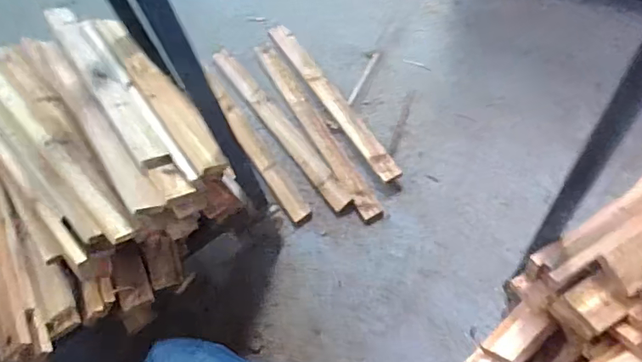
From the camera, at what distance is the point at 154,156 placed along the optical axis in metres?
0.85

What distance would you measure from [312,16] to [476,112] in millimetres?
570

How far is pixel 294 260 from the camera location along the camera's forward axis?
3.847 feet

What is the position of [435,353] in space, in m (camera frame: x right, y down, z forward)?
(0.237, 0.359, 1.055)

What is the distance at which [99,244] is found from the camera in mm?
834

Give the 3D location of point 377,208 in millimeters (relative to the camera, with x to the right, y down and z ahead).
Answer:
(134, 66, 1206)

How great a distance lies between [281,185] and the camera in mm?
1262

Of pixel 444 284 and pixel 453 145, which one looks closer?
pixel 444 284

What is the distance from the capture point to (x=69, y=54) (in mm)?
987

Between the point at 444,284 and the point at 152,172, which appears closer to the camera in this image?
the point at 152,172

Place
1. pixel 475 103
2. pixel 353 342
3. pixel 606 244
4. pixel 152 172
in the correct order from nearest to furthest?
pixel 606 244 < pixel 152 172 < pixel 353 342 < pixel 475 103

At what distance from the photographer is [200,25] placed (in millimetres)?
1564

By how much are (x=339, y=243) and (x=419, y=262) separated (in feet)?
0.61

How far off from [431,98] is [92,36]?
0.82 metres

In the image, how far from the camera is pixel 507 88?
1.33 meters

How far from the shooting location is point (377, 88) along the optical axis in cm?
136.5

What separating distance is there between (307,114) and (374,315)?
0.55 m

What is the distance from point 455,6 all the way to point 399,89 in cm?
34.9

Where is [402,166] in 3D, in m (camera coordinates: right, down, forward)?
(0.200, -0.036, 1.242)

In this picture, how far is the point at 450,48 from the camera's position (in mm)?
1427

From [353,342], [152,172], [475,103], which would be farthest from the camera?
[475,103]

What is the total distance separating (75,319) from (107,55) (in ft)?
1.60

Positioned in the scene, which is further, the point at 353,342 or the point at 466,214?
the point at 466,214
